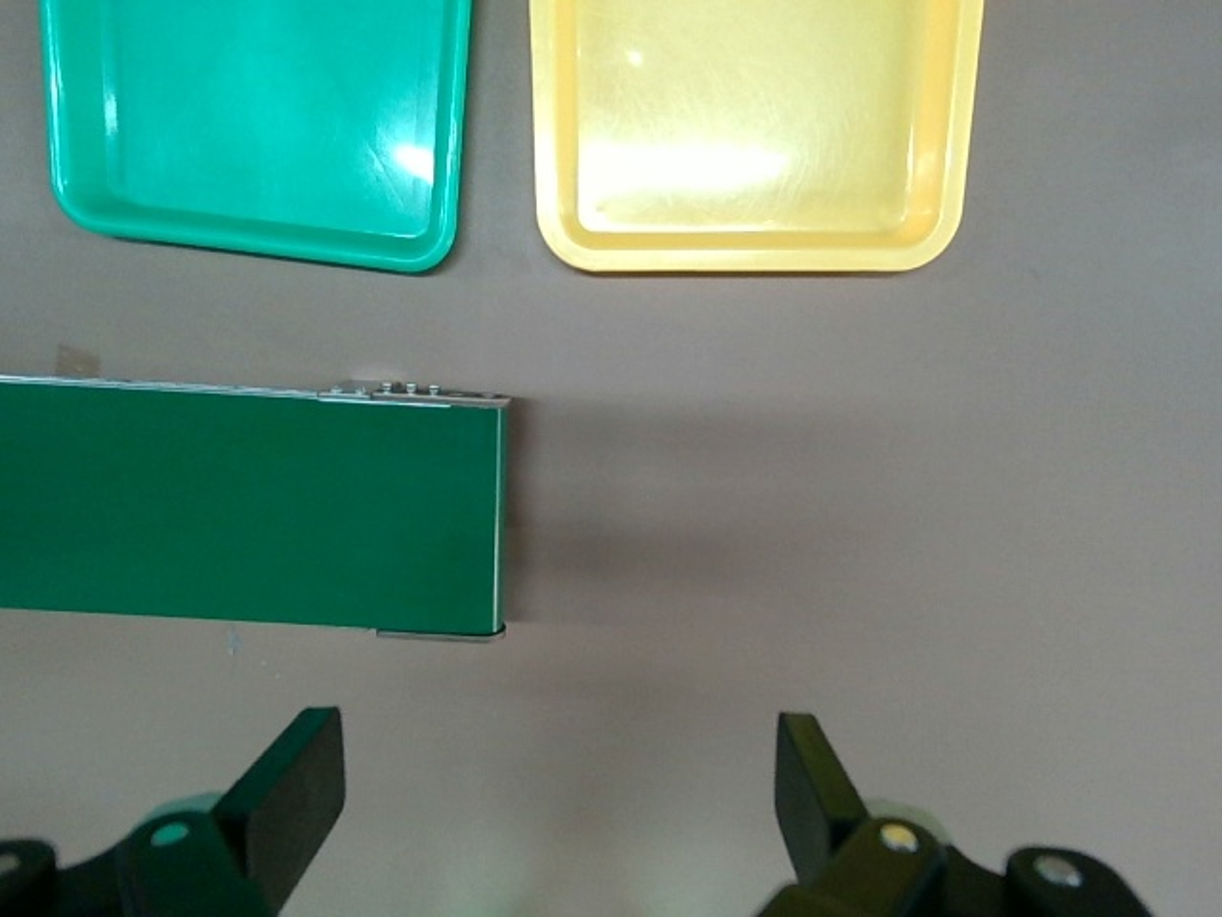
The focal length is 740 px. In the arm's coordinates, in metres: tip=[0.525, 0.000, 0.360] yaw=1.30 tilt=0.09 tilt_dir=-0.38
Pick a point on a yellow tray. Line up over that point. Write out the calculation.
Yellow tray: pixel (718, 134)
Going straight down, the gripper lands at: (600, 440)
Error right in the image ≈ 0.078 m
Error up in the image ≈ 0.199 m
Image right, in the arm's axes = (cos(yaw), sin(yaw)) = (cos(1.30), sin(1.30)) = (0.267, 0.964)
Image up, in the arm's axes = (-sin(yaw), cos(yaw)) = (-0.964, 0.267)
Move = error right · image right + error up · image up = 0.078 · (0.267, 0.964) + 0.199 · (-0.964, 0.267) = (-0.171, 0.128) m
Goal = tip + move = (0.525, 0.000) + (-0.171, 0.128) = (0.354, 0.128) m
Length of the move = √((-0.171)² + 0.128²) = 0.214 m
Lined up before moving (within 0.02 m)? 0.214 ≥ 0.02, so no
